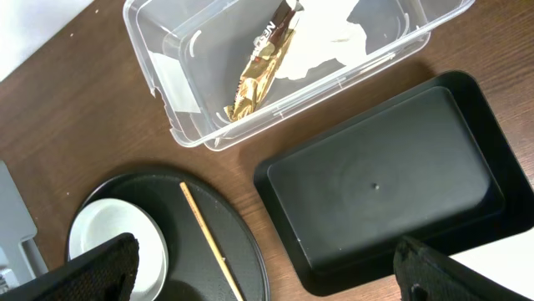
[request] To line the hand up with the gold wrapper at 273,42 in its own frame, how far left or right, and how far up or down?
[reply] Move the gripper 0.8 cm right and 5.5 cm up.
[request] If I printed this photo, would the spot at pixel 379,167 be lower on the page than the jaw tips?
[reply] Nope.
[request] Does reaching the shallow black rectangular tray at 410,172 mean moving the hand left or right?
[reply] Right, as far as I can tell.
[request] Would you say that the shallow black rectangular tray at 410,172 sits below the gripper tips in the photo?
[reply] Nope.
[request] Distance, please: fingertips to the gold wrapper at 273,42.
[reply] Distance is 25.8 cm.
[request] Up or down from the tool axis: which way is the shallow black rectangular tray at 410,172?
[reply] It's down.
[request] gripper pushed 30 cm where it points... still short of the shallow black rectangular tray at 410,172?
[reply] Nope.
